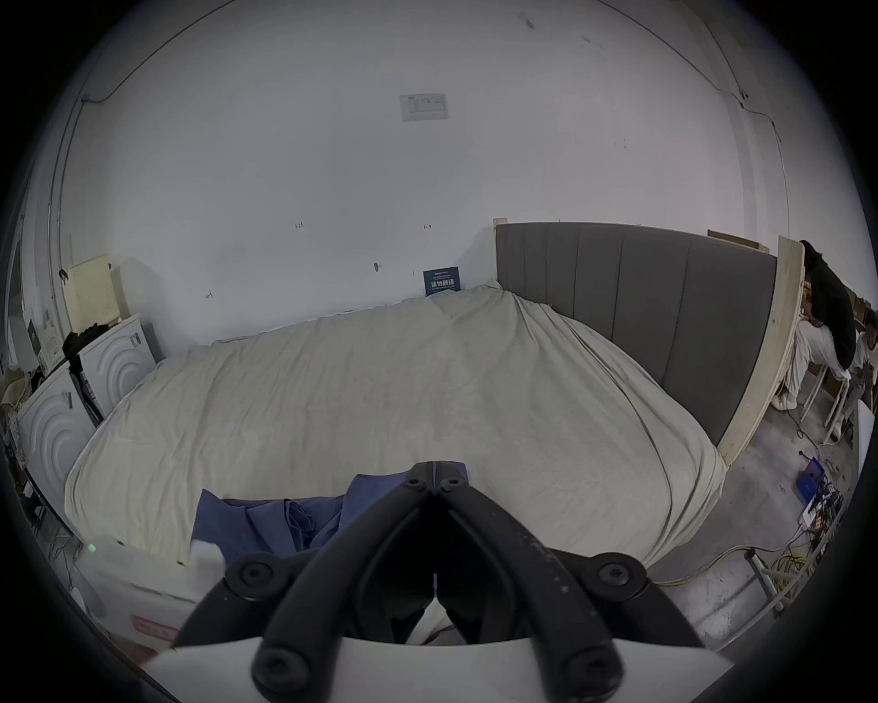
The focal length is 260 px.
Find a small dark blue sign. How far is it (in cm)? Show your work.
Position in the image: (440, 279)
Opposite edges: (424, 283), (459, 278)
Apparent span = √((459 - 424)² + (283 - 278)²) = 35 px
Actual span ≈ 17.6 cm
Depth = focal length × actual span / apparent span = 260 × 17.6 / 35 = 130.7 cm
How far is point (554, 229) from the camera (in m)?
0.649
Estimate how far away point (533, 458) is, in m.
0.339
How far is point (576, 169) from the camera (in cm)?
109.1
